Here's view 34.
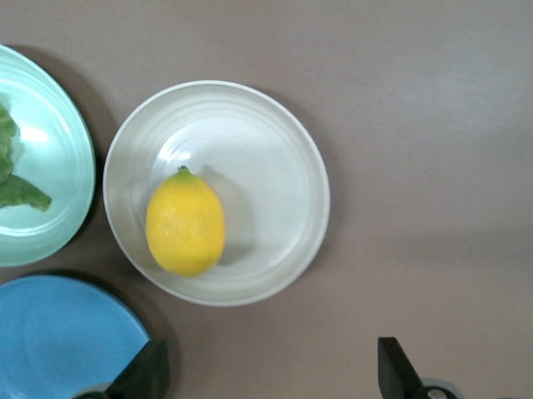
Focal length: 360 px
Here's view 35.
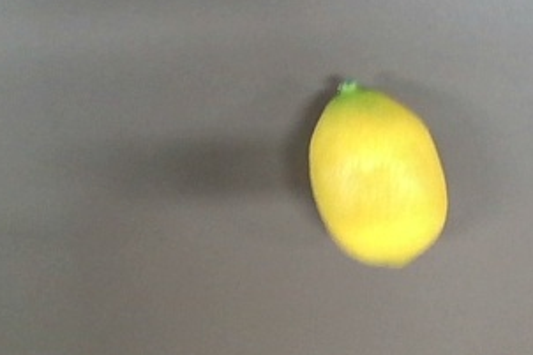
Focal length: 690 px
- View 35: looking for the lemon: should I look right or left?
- Right
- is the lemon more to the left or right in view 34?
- Left
